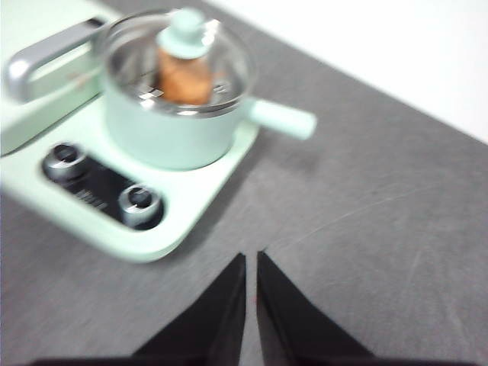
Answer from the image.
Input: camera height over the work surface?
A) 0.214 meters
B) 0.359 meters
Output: B) 0.359 meters
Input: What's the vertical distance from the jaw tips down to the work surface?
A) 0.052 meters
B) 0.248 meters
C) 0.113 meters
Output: B) 0.248 meters
